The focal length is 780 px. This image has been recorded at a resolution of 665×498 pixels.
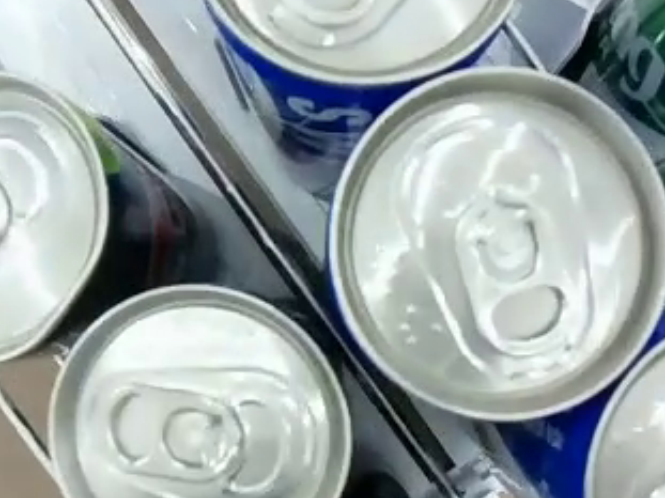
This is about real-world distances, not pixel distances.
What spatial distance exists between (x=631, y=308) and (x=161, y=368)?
0.254 ft

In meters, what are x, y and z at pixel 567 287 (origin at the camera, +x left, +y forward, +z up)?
(-0.035, 0.110, -0.005)

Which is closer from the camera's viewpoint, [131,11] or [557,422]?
[557,422]

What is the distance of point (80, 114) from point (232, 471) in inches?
2.63

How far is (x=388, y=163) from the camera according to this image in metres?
0.112

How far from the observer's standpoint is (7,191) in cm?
12.7

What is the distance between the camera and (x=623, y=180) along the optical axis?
0.369ft

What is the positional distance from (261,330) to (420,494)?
0.452ft

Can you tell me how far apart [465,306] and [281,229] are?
143mm

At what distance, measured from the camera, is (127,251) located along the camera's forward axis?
14.3 cm

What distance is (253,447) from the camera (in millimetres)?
126

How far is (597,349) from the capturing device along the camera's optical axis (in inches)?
4.38

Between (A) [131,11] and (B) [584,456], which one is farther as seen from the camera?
(A) [131,11]

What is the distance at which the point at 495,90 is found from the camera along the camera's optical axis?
11.3cm

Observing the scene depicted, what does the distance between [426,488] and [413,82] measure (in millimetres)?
165

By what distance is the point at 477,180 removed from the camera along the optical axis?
11.1 centimetres

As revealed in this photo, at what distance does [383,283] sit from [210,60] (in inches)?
6.39

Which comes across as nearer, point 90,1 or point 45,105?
point 45,105

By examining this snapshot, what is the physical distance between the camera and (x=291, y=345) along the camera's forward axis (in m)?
0.128

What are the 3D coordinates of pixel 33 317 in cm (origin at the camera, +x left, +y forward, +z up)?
(5.3, 12.8, -1.1)

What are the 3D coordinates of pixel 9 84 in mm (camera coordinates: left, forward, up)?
(58, 128, 30)
